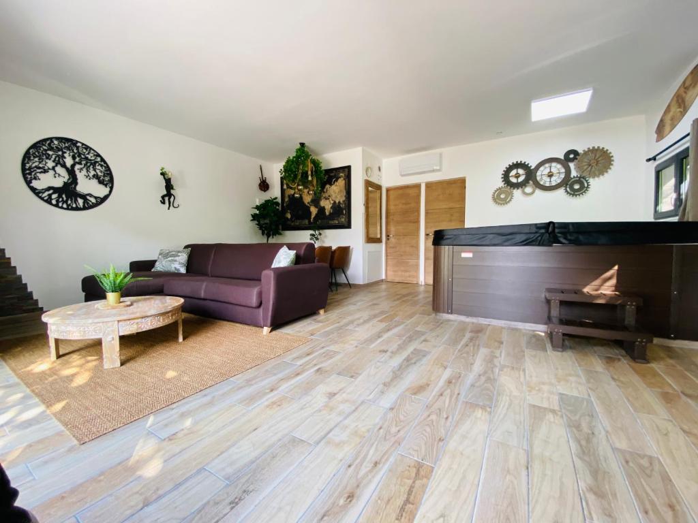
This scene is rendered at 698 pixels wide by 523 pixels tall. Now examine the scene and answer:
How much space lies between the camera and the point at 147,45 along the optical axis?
239 cm

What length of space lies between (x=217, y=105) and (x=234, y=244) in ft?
5.81

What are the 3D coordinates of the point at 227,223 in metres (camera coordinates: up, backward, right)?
(0.73, -5.25, -2.35)

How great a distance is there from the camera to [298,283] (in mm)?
2816

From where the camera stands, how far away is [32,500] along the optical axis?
0.93 meters

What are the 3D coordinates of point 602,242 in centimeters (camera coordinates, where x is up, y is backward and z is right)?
(16, -226, 211)

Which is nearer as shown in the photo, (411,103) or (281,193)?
(411,103)

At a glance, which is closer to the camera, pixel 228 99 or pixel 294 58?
pixel 294 58

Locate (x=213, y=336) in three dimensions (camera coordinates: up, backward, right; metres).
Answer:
(-0.69, -2.50, -1.25)

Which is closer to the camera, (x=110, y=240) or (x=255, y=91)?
(x=255, y=91)

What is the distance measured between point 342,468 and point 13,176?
451 centimetres

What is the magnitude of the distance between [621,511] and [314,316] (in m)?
2.63

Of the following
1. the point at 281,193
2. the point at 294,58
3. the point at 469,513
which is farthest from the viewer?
the point at 281,193

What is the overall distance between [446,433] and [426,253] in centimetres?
439

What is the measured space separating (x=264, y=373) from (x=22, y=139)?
13.0 ft

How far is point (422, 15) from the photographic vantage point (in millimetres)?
2096

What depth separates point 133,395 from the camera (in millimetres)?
1566

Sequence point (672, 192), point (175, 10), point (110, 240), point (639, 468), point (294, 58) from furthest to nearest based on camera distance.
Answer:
1. point (110, 240)
2. point (672, 192)
3. point (294, 58)
4. point (175, 10)
5. point (639, 468)

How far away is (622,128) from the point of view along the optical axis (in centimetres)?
383

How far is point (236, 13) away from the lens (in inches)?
82.0

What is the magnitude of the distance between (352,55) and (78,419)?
3262mm

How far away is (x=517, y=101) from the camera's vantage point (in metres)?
3.35

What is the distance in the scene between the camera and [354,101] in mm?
3350
